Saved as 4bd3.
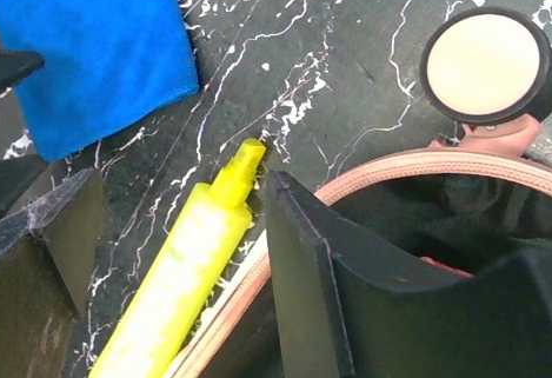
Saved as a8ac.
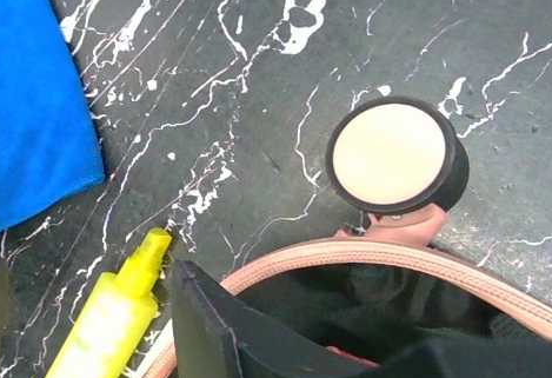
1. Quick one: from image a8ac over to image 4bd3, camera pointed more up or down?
down
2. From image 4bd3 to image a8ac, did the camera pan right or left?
right
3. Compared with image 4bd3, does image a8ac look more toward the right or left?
right
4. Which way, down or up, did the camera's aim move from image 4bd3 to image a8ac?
up
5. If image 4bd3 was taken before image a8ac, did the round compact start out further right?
yes
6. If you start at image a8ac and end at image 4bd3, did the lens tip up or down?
down
